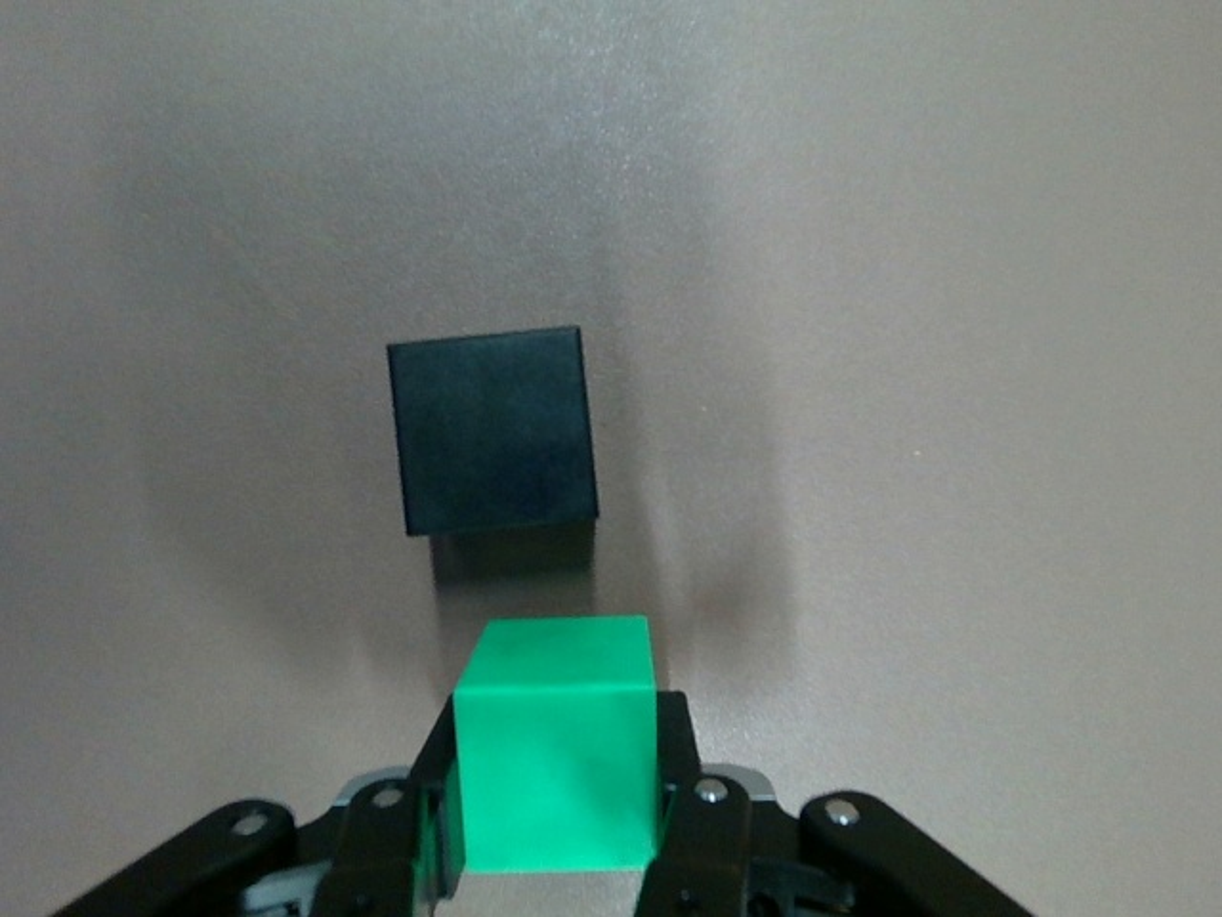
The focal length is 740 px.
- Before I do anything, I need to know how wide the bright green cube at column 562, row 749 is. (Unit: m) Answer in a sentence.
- Width-wise, the bright green cube at column 562, row 749 comes in at 0.033 meters.
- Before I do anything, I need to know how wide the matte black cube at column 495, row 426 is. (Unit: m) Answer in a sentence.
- Width-wise, the matte black cube at column 495, row 426 comes in at 0.032 meters.
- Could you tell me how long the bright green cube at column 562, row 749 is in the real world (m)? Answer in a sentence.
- End to end, the bright green cube at column 562, row 749 spans about 0.047 meters.
